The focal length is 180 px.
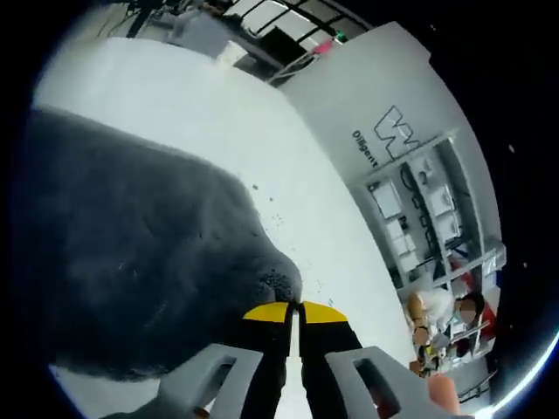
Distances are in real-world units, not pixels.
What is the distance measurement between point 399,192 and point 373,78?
1.572 meters

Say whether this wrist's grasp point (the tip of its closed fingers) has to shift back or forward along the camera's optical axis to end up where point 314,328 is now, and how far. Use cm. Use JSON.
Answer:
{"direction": "back", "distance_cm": 5.2}

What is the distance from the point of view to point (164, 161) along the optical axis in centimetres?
15.8

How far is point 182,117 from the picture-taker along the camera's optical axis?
207 mm

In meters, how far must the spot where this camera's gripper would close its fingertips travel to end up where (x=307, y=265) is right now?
0.163

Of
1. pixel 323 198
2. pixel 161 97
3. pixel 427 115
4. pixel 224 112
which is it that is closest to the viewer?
pixel 161 97

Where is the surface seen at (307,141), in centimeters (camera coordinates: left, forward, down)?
(-6.2, 62.1, -27.2)

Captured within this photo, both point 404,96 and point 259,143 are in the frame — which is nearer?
point 259,143

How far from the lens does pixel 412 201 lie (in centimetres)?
206.6

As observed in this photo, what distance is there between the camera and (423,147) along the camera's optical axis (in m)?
1.327

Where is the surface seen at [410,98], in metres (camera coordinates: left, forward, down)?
(-1.569, 1.623, -1.549)

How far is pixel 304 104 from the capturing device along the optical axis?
2200 mm

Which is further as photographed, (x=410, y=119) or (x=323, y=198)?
(x=410, y=119)

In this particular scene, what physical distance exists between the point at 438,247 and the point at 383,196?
1244 millimetres

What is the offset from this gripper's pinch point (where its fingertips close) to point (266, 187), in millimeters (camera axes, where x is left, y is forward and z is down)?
(48, 170, -105)

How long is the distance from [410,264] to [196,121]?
2553mm

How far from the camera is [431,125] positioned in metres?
1.640

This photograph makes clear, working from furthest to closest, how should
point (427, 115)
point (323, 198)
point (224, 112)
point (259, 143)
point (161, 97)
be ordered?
point (427, 115) > point (323, 198) > point (259, 143) > point (224, 112) > point (161, 97)

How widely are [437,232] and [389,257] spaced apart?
92.6 cm

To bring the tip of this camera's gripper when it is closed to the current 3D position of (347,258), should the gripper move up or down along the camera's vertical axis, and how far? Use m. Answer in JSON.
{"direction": "down", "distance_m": 0.047}

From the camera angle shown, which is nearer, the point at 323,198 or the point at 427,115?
the point at 323,198

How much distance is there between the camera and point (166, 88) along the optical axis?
194 mm

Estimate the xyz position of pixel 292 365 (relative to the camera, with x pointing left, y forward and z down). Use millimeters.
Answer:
(-3, 170, 178)

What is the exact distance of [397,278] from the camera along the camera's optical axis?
7.607 feet

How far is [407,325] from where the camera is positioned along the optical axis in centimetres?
82.2

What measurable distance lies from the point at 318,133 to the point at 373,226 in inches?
57.34

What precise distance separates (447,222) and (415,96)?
1.633m
